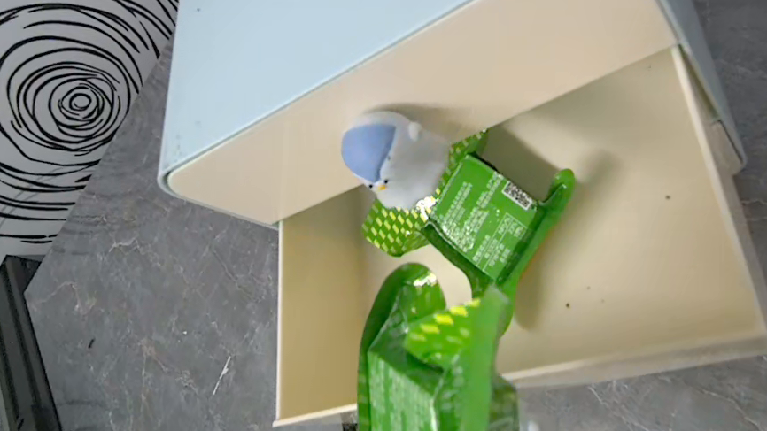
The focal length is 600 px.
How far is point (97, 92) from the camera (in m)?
0.658
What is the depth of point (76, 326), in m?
0.540
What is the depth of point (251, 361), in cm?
39.4
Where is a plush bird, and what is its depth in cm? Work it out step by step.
Pixel: (391, 150)
Opposite edges: (346, 130), (437, 186)
Apparent size = √((437 − 346)² + (186 − 130)²) = 107 px
True size ≈ 3.1 cm
Distance from the camera = focal length × true size / apparent size = 600 × 3.1 / 107 = 17.4 cm
